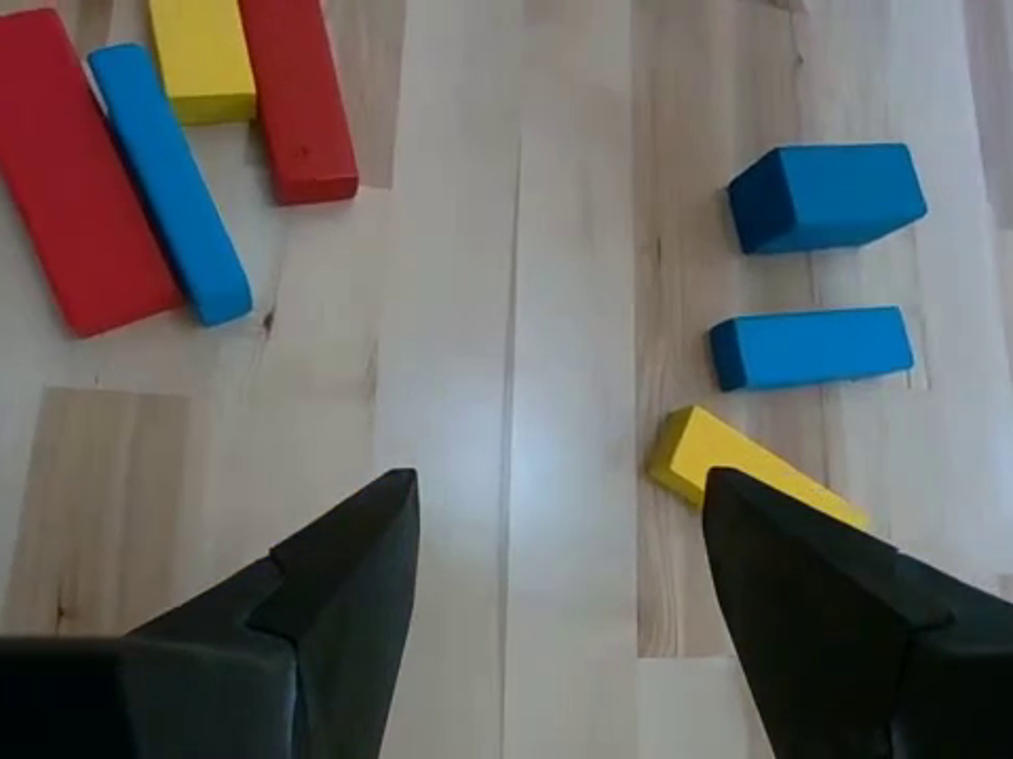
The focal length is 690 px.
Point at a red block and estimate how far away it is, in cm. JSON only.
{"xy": [13, 53], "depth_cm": 18.4}
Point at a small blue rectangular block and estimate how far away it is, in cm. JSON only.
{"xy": [777, 351], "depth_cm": 23.5}
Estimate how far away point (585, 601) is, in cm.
21.3
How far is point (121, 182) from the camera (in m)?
0.185
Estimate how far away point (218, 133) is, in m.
0.210
